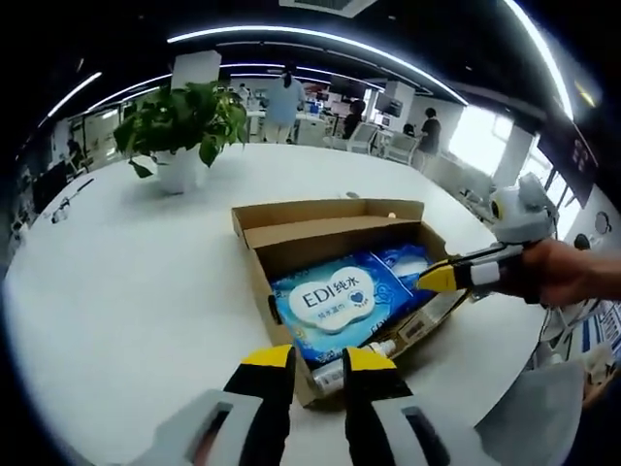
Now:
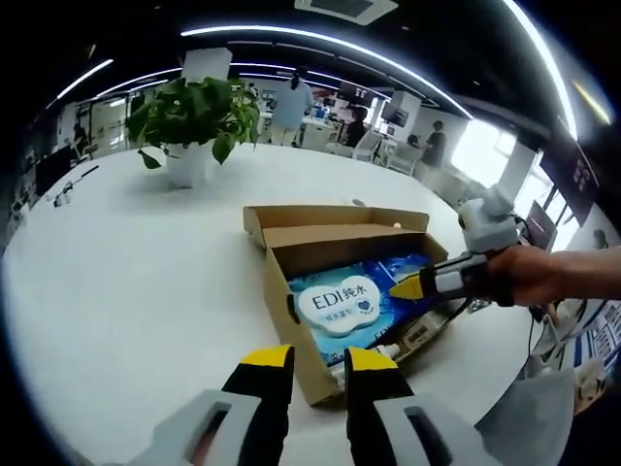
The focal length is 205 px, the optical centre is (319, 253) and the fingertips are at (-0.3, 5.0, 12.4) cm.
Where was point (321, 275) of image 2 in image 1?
[310, 271]
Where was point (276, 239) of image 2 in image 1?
[259, 239]
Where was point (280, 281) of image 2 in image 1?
[262, 281]
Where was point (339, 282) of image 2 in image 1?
[329, 276]
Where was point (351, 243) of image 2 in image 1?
[340, 236]
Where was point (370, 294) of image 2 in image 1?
[363, 285]
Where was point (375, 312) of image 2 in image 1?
[369, 303]
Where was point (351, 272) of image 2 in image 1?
[342, 265]
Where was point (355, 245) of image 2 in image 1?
[348, 238]
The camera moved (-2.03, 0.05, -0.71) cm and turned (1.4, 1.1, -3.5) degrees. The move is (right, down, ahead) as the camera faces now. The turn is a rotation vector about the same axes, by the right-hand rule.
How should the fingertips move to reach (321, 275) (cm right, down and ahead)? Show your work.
Match in image 1: (310, 271)
Lens distortion: small
Corrected for the turn = (310, 271) rotated by (-1.4, -1.1, 3.5) degrees = (305, 275)
Parallax in x = 305 - 321 = -16 px
Pixels from centre = 305 - 319 = -14 px
Depth = (focal length · move right - pixels from centre · move ahead) / parallax = (205 · (-2.03) - (-14) · (-0.71)) / (-16) = (-416.15 - 9.94) / (-16) = -426.09 / (-16) = 26.6 cm
Right of the camera = (x - centre x) · depth / focal length = (321 - 319) · 26.6 / 205 = 0.3 cm
Down from the camera = (y - centre y) · depth / focal length = (275 - 253) · 26.6 / 205 = 2.9 cm
From the fingertips = (right, down, depth) - fingertips = (0.3, 2.9, 26.6) - (-0.3, 5.0, 12.4) = (0.6, -2.1, 14.2) cm
Between the fingers? no
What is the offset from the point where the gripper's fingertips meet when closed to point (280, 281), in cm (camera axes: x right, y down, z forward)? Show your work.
Match in image 1: (262, 281)
Lens distortion: small
Corrected for the turn = (262, 281) rotated by (-1.4, -1.1, 3.5) degrees = (256, 283)
Parallax in x = 256 - 280 = -24 px
Pixels from centre = 256 - 319 = -63 px
Depth = (focal length · move right - pixels from centre · move ahead) / parallax = (205 · (-2.03) - (-63) · (-0.71)) / (-24) = (-416.15 - 44.73) / (-24) = -460.88 / (-24) = 19.2 cm
Right of the camera = (x - centre x) · depth / focal length = (280 - 319) · 19.2 / 205 = -3.7 cm
Down from the camera = (y - centre y) · depth / focal length = (281 - 253) · 19.2 / 205 = 2.6 cm
From the fingertips = (right, down, depth) - fingertips = (-3.7, 2.6, 19.2) - (-0.3, 5.0, 12.4) = (-3.4, -2.4, 6.8) cm
Between the fingers? no
